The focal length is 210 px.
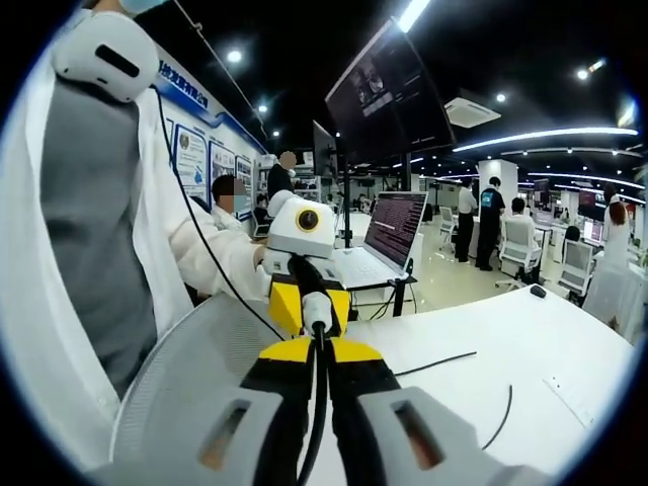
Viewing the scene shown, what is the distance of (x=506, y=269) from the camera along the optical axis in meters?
2.439

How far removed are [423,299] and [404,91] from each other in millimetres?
2188

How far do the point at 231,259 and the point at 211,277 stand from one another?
0.181 ft

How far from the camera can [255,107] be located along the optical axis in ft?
9.664

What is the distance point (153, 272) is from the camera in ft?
0.695

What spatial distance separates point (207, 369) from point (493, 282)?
10.862 feet

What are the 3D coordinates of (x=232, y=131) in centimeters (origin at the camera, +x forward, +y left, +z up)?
(281.9, 144.2, 179.0)

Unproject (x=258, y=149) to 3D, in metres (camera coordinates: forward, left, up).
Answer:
(4.167, 1.407, 2.059)

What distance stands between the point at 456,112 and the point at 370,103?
2.908 m

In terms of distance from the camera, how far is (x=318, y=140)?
1.264 metres

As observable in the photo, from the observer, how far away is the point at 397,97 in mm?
439

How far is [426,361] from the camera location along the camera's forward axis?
0.416 metres

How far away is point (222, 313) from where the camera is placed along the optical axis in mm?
304

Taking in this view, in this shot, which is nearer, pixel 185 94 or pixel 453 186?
pixel 185 94

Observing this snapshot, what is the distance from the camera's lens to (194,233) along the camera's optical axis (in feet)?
1.039

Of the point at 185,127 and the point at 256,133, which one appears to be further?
the point at 256,133

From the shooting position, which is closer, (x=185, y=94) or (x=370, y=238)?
(x=370, y=238)
